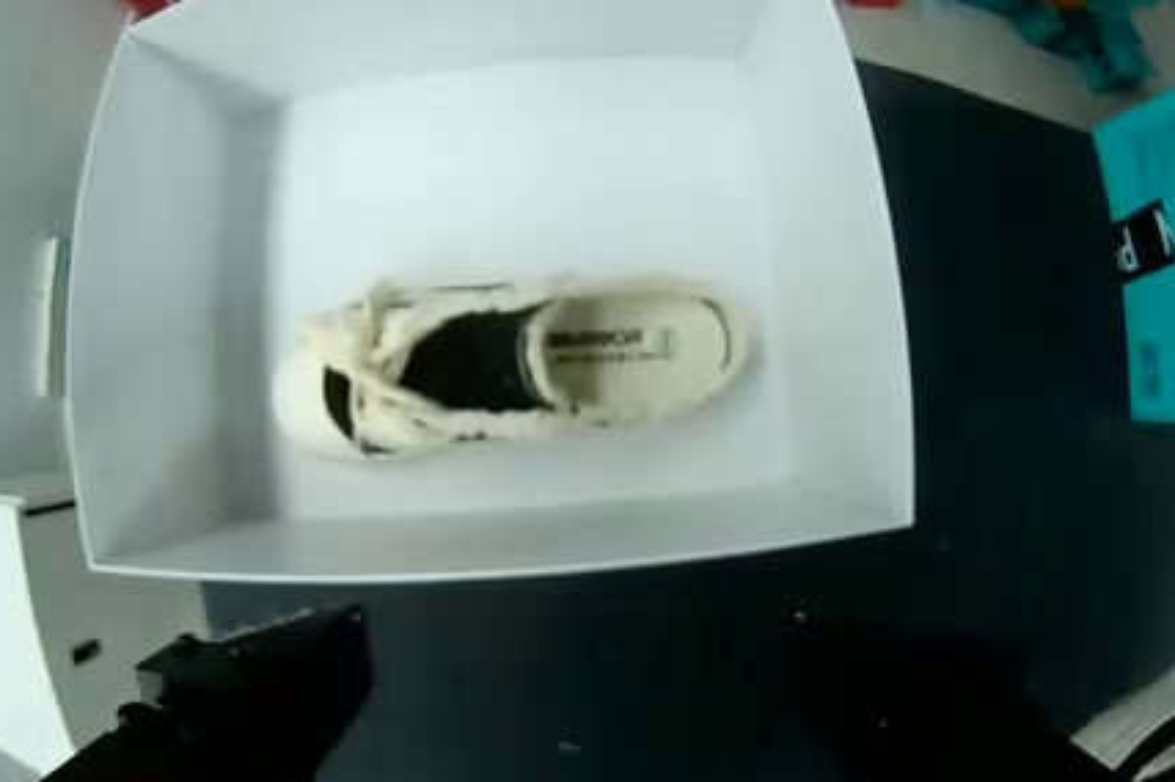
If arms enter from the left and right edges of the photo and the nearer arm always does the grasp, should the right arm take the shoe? No.
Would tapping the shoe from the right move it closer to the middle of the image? No.
